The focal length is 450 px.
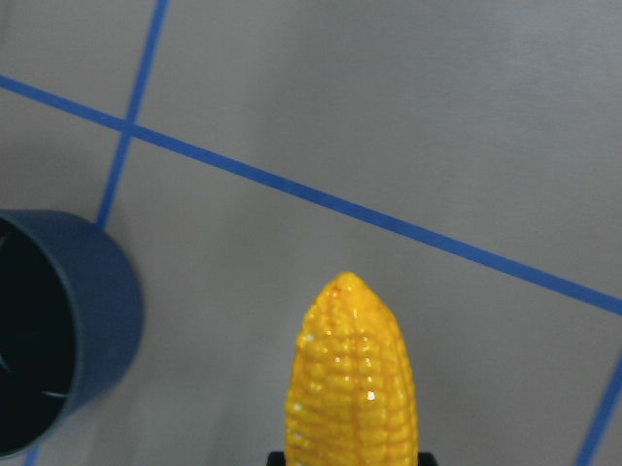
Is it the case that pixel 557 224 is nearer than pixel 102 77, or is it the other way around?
pixel 557 224

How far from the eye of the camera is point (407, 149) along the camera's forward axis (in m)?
0.32

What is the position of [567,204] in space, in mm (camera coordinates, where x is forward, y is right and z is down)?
(303, 173, -18)

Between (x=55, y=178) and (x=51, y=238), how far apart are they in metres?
0.10

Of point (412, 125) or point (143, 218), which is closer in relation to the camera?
point (412, 125)

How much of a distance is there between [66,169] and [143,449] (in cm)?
24.1

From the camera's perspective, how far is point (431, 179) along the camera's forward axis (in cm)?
31.8

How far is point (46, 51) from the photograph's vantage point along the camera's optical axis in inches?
14.44

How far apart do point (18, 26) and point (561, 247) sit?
456 mm

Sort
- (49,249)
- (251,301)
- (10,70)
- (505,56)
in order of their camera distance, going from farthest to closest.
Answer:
1. (10,70)
2. (251,301)
3. (505,56)
4. (49,249)

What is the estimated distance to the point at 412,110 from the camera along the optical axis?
31.8 cm

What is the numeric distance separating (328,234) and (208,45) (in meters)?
0.17

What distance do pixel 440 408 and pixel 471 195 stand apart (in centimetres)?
15.6

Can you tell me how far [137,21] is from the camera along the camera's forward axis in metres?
0.35

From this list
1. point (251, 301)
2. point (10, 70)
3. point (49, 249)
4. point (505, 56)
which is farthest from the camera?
point (10, 70)

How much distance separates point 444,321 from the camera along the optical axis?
1.057ft

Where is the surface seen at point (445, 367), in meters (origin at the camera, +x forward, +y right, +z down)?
(0.324, 0.097, 0.098)

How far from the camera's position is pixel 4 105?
37.7 centimetres

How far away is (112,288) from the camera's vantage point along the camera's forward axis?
1.059 feet

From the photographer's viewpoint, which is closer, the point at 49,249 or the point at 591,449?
the point at 49,249

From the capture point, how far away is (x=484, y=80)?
0.31 m

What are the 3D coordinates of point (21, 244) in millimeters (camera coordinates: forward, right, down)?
(372, -241, 11)

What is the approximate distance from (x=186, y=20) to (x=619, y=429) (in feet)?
1.41
